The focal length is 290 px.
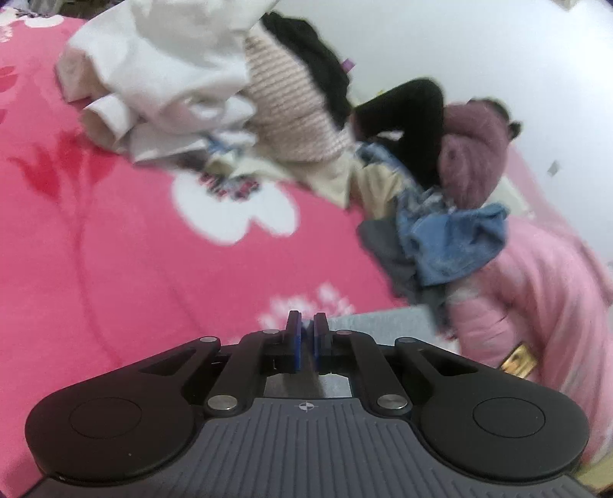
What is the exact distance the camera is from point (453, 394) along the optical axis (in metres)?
0.060

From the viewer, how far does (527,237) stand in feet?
1.530

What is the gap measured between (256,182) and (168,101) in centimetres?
17.7

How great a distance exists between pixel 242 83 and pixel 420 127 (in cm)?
72.8

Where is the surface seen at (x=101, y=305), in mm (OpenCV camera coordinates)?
(-143, 37, 158)

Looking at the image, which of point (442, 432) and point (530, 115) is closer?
point (442, 432)

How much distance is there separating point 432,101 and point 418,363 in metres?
0.922

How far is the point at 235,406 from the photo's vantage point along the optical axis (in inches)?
2.37

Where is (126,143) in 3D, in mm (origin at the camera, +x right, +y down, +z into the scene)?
(-193, -116, 243)

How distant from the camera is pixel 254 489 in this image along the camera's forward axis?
38mm

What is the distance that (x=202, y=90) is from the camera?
0.236 metres

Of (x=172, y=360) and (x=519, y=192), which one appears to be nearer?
(x=172, y=360)

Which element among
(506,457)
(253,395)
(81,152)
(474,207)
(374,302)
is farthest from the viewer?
(474,207)

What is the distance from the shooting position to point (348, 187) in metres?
0.561

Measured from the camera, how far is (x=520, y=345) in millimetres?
457

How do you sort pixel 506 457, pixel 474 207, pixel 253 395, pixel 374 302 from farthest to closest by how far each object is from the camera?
1. pixel 474 207
2. pixel 374 302
3. pixel 253 395
4. pixel 506 457

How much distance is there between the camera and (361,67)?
1415mm

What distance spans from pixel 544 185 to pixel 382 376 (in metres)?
1.602

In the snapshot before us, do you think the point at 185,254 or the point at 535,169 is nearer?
the point at 185,254

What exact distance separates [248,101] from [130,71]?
0.166 meters

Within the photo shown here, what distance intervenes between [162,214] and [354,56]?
5.443ft

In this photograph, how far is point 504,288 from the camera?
463mm

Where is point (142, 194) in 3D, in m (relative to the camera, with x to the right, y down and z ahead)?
(-0.159, -0.056, 0.238)
